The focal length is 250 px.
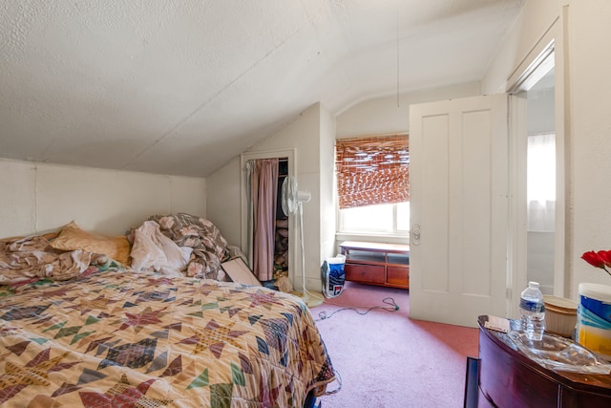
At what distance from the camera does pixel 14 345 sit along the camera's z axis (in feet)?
3.06

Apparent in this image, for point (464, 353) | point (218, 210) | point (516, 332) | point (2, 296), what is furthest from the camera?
point (218, 210)

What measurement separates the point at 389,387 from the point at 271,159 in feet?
9.01

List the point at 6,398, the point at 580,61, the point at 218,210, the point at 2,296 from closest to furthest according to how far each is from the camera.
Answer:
the point at 6,398, the point at 580,61, the point at 2,296, the point at 218,210

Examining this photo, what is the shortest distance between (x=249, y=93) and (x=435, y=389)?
9.11ft

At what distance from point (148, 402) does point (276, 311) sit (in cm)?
65

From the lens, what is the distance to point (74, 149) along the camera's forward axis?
224 centimetres

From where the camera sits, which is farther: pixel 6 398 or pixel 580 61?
pixel 580 61

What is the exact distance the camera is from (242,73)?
7.12ft

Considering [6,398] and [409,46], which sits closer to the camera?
[6,398]

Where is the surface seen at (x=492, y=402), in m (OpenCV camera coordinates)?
(0.63, 0.67, 0.86)

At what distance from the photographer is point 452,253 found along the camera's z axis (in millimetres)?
2422

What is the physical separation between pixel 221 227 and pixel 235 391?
3199mm

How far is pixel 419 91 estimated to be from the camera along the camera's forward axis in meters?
3.48

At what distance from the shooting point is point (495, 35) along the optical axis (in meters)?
2.32

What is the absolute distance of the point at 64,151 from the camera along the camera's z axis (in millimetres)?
2207

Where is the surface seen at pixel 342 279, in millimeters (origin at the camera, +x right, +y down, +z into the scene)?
(465, 955, 3205)

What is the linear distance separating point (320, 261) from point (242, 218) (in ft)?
4.21

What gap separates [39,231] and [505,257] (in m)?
4.06

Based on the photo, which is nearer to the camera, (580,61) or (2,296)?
(580,61)

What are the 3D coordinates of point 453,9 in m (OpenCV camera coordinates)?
(1.15, -1.51, 1.97)

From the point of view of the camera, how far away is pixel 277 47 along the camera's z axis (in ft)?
6.77

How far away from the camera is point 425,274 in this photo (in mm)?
2518
